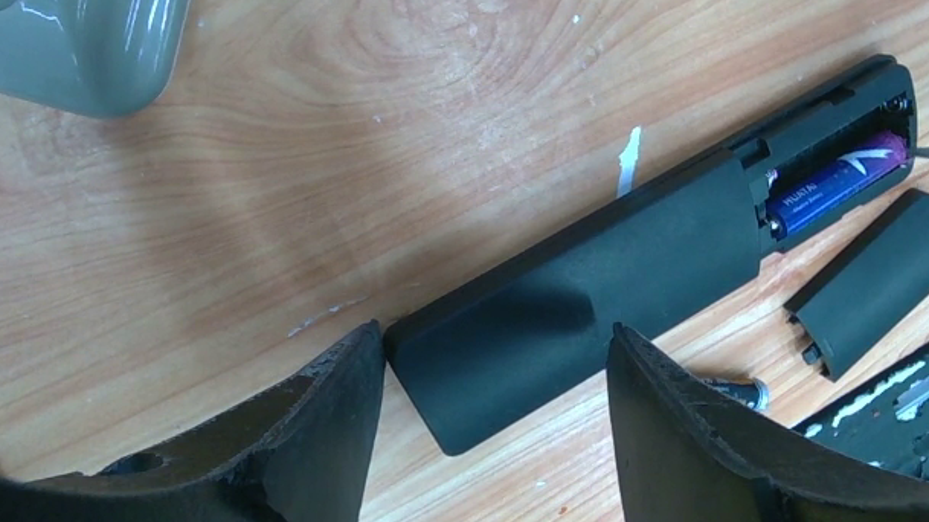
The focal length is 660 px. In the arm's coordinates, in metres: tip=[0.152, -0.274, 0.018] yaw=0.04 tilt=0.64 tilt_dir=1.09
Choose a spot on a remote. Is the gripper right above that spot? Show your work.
Remote: at (575, 287)
Spot straight below the gripper: (491, 337)
Gap right in the image ≈ 0.021 m
Gap up in the image ≈ 0.009 m
Image right, in the arm's axes = (cos(yaw), sin(yaw)) = (cos(0.04), sin(0.04)) = (0.999, 0.040)
Image up, in the arm's axes = (-sin(yaw), cos(yaw)) = (-0.040, 0.999)
Move = gap right × image right + gap up × image up = 0.021 × (0.999, 0.040) + 0.009 × (-0.040, 0.999) = (0.021, 0.010) m
Goal = tip + move = (0.152, -0.274) + (0.021, 0.010) = (0.173, -0.264) m
Distance to move = √(0.021² + 0.010²) = 0.023 m
Lined up (within 0.02 m)? 0.023 ≥ 0.02, so no
